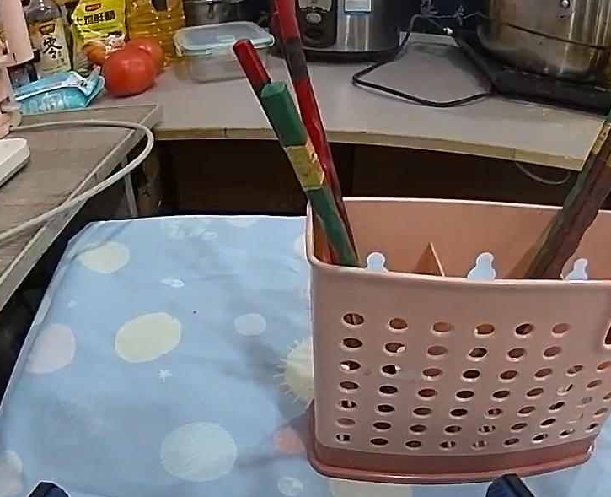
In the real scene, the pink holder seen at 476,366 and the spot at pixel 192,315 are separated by 23.9 cm, point to point.
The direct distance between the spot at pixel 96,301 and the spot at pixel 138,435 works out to 14.9 cm.
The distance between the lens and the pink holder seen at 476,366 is 22.4 cm.
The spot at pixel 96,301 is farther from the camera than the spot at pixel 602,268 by 14.1 cm.
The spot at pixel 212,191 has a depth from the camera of 81.6 cm.
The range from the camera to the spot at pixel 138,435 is 30.0 cm.
